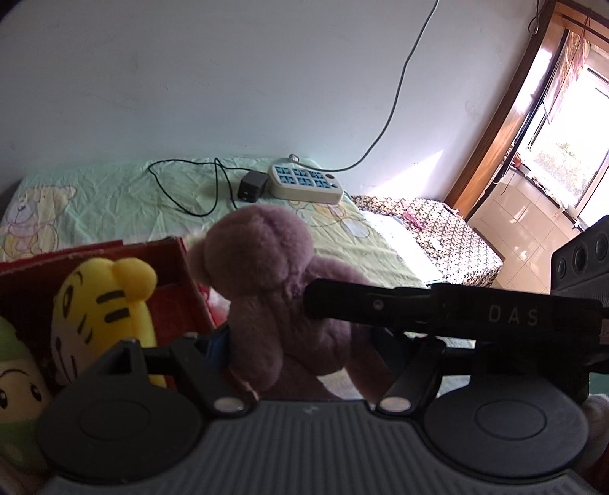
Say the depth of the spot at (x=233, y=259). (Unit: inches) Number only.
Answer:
4.9
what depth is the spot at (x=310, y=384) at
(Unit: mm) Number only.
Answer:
121
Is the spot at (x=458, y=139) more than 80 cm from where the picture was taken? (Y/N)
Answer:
Y
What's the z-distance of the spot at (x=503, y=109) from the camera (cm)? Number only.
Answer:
102.4
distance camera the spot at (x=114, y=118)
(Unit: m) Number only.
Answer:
0.421
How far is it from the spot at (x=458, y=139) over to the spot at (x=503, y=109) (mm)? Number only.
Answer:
348
